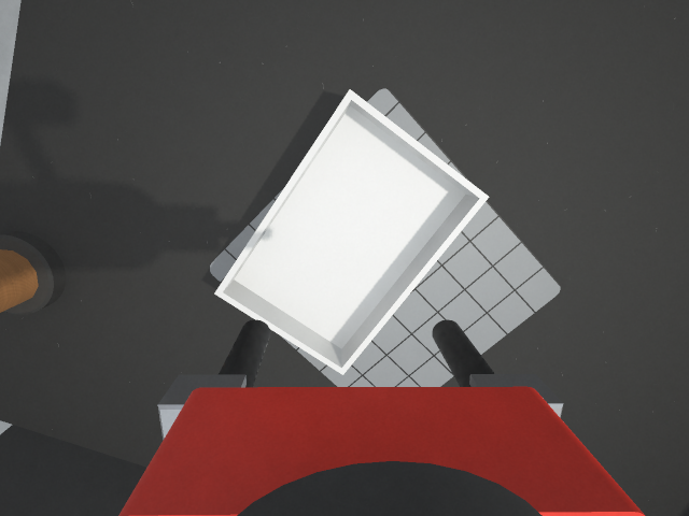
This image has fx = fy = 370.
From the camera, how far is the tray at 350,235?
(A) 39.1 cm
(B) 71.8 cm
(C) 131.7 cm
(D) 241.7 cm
(A)
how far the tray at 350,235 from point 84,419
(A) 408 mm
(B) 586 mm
(A)
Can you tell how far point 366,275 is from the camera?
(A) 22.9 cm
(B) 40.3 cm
(B)
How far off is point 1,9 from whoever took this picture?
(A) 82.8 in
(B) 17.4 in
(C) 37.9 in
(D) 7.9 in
(C)
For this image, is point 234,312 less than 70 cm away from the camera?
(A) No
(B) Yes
(B)
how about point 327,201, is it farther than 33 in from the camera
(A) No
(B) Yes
(A)
